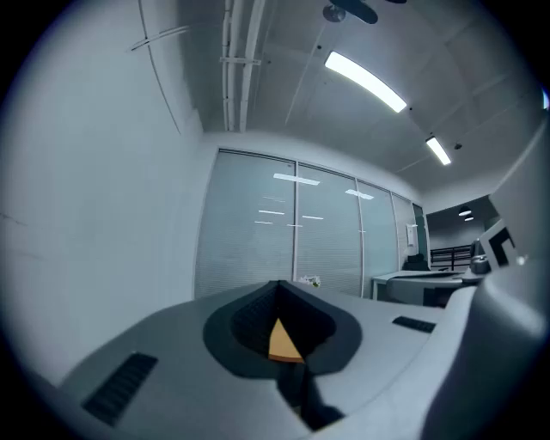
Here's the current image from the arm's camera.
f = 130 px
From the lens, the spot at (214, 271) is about 117 centimetres away.
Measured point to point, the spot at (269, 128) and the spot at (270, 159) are 51 centimetres apart.
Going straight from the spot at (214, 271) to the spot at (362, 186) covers 235 centimetres.
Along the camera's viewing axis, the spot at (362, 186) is 182 centimetres out.
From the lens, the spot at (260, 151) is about 145 centimetres away.
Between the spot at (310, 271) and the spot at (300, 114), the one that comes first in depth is the spot at (310, 271).
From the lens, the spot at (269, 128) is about 155 centimetres away.
